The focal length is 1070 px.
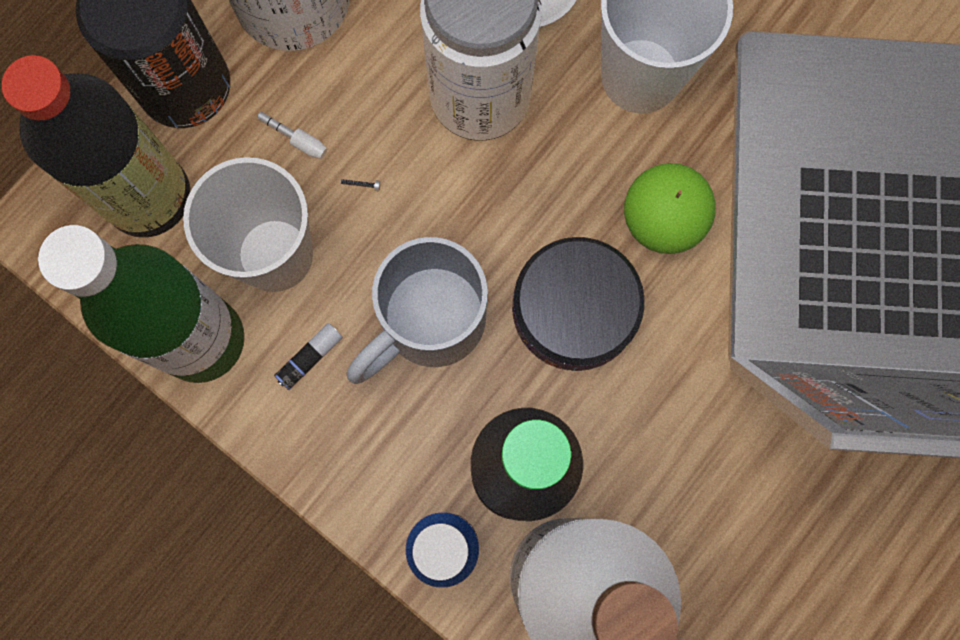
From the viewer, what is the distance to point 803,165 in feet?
2.386

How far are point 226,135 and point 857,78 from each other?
1.442 feet

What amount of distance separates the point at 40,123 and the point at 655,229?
14.48 inches

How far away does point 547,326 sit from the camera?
68.3 centimetres

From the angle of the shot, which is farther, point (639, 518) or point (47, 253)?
point (639, 518)

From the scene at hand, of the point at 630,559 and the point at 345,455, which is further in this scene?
the point at 345,455

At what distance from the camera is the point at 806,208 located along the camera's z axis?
2.364ft

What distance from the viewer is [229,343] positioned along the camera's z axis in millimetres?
679

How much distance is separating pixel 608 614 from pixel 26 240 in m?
0.516

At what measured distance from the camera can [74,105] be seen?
56.7cm

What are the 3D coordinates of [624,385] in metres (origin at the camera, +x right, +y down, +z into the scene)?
(0.096, 0.044, 0.712)

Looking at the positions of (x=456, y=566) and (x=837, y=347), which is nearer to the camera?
(x=456, y=566)

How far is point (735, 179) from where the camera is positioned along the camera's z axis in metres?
0.727

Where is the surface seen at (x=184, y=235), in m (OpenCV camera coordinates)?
(-0.202, -0.058, 0.729)

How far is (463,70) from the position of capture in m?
0.623

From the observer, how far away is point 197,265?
2.380 ft
